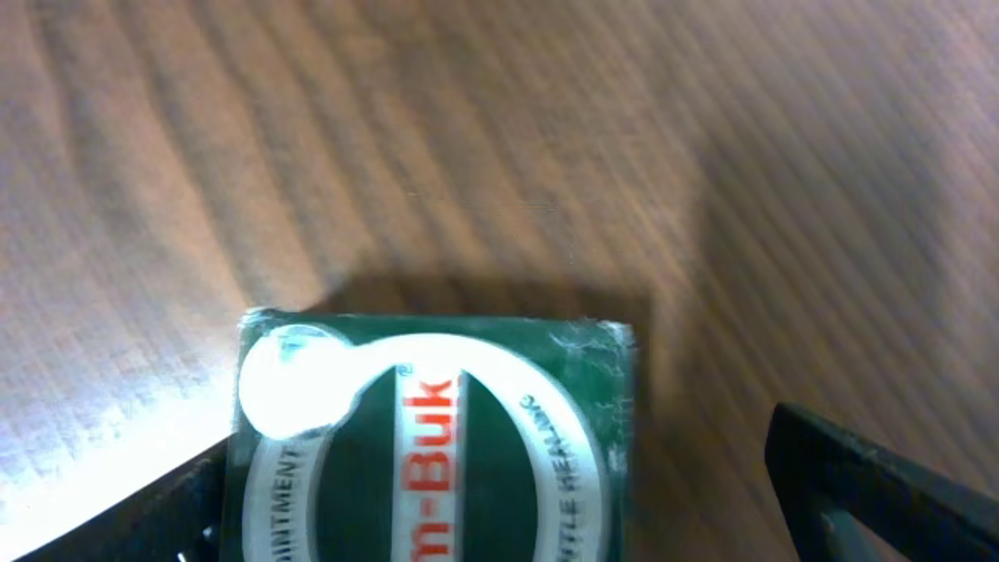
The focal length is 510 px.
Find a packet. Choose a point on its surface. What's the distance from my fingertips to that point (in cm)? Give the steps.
Where the fingertips would meet: at (493, 464), depth ~ 9.5 cm
Packet: at (431, 437), depth ~ 7.9 cm
Forward = object depth - fingertip depth = 7.9 - 9.5 = -1.6 cm
Right of the fingertips ~ -1.0 cm
Down from the fingertips ~ -1.0 cm
Straight-line distance = sqrt(forward**2 + right**2 + down**2) = sqrt((-1.6)**2 + (-1.0)**2 + (-1.0)**2) = 2.1 cm
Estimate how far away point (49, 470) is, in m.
0.10
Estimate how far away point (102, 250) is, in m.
0.10
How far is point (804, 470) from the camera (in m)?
0.08
